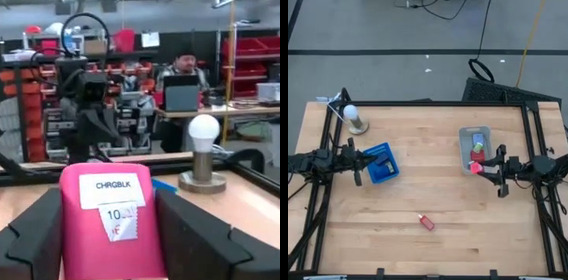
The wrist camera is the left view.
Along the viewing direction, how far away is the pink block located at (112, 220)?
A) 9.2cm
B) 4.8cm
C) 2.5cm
A
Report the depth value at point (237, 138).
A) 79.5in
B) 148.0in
B
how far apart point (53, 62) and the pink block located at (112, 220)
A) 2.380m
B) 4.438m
A
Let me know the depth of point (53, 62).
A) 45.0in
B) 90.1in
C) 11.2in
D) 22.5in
B
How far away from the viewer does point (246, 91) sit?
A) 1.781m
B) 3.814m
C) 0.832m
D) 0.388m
B
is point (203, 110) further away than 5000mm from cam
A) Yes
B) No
B
